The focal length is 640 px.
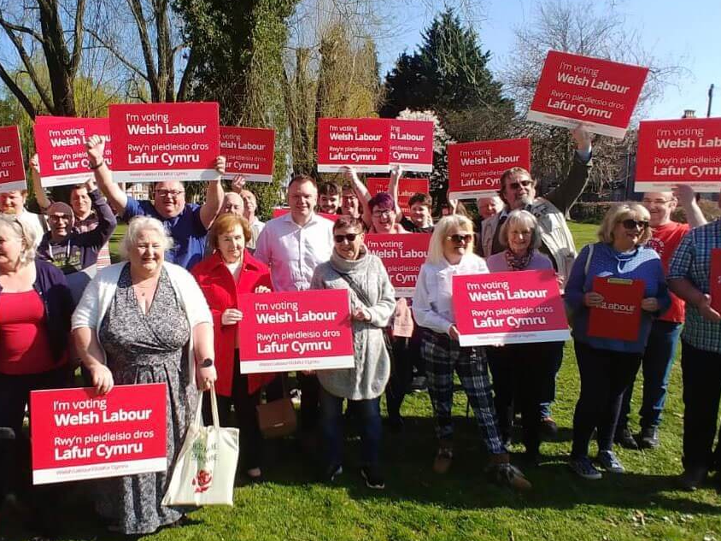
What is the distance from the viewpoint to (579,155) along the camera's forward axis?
5954 millimetres

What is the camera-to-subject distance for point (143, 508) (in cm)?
401

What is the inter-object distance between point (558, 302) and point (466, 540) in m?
1.86

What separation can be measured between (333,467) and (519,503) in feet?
4.61

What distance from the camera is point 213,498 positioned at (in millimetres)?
3886

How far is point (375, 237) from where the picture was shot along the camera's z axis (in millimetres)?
6121

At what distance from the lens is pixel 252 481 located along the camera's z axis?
198 inches

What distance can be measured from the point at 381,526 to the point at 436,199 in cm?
2899

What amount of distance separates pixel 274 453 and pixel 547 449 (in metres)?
2.41

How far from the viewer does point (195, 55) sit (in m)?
15.0

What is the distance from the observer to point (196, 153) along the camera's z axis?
565 cm

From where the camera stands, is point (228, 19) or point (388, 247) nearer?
point (388, 247)

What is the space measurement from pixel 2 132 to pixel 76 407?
126 inches

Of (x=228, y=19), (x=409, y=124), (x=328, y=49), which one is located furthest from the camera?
(x=328, y=49)

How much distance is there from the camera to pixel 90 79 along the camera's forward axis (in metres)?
17.8

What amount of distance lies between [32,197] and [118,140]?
973 inches

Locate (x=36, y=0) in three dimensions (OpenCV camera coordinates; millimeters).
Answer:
(-8337, -6936, 15588)

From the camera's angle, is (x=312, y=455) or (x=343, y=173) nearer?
(x=312, y=455)

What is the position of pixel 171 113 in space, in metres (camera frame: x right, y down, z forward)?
(-1.70, -1.40, 5.54)

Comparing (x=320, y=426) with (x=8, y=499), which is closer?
(x=8, y=499)

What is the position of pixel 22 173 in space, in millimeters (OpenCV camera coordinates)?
(-3104, -888, 5528)

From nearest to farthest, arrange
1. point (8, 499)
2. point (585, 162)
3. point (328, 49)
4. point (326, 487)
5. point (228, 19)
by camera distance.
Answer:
point (8, 499), point (326, 487), point (585, 162), point (228, 19), point (328, 49)

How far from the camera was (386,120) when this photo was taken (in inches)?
263
